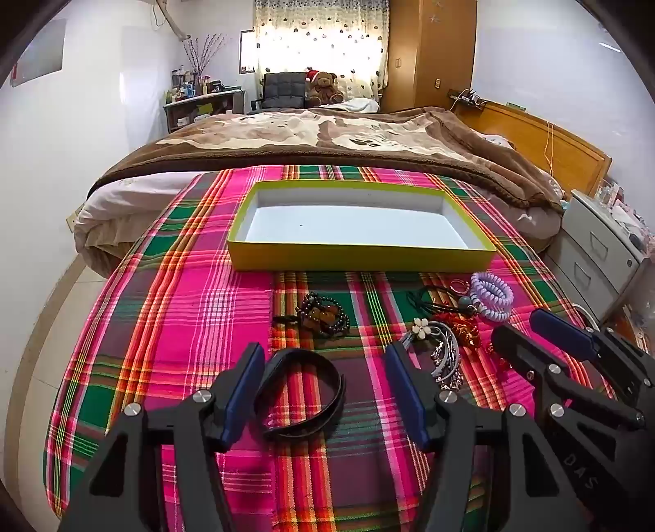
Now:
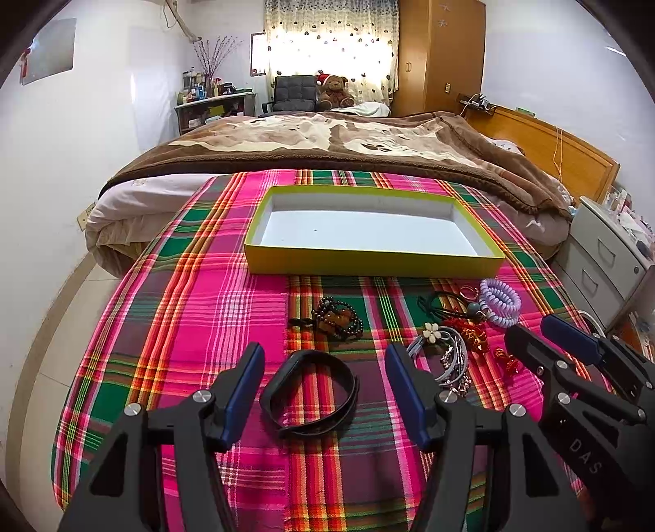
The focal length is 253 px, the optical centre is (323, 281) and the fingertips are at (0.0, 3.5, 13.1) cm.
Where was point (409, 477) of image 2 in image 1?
[400, 479]
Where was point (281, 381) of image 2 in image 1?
[265, 380]
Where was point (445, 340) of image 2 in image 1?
[435, 335]
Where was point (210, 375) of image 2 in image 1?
[194, 375]
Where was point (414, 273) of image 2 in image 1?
[403, 267]
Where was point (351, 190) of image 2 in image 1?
[339, 185]
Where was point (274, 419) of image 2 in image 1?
[258, 421]
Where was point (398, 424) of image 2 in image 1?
[388, 424]
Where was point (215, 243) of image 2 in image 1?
[200, 241]
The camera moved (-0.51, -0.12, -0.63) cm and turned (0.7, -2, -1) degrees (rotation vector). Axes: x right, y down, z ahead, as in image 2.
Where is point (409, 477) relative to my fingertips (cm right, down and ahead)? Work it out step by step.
Same point in image 1: (400, 479)
Lens distortion: too large to triangulate
Depth ≈ 11.3 cm
Right of the camera ≈ 5.2 cm
Down from the camera ≈ 12.0 cm
From the fingertips = (right, down, depth) - fingertips = (5.2, 12.0, 11.3) - (0.0, 3.5, 13.1) = (5.2, 8.5, -1.8) cm
Would closing now pinch that exact spot? no
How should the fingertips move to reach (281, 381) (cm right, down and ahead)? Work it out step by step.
Same point in image 1: (265, 380)
Lens distortion: small
Without the rotation = (265, 380) rotated by (-0.7, 2, 1) degrees = (272, 382)
Parallax in x = 272 - 281 = -9 px, too small to triangulate
Depth ≈ 14.9 cm
Right of the camera ≈ -2.6 cm
Down from the camera ≈ 6.3 cm
From the fingertips = (right, down, depth) - fingertips = (-2.6, 6.3, 14.9) - (0.0, 3.5, 13.1) = (-2.6, 2.8, 1.8) cm
Would closing now pinch that exact spot? no
